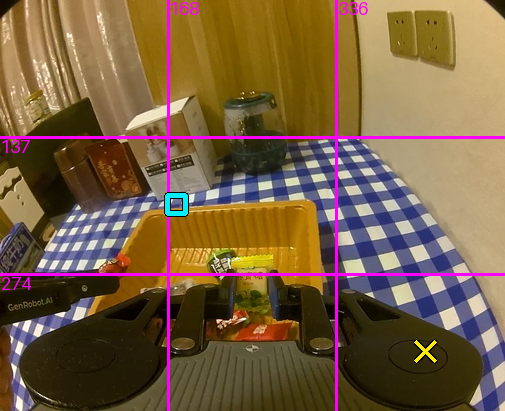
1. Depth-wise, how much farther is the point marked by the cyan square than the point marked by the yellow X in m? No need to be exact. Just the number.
0.44
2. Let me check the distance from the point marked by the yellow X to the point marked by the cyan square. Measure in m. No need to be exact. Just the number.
0.49
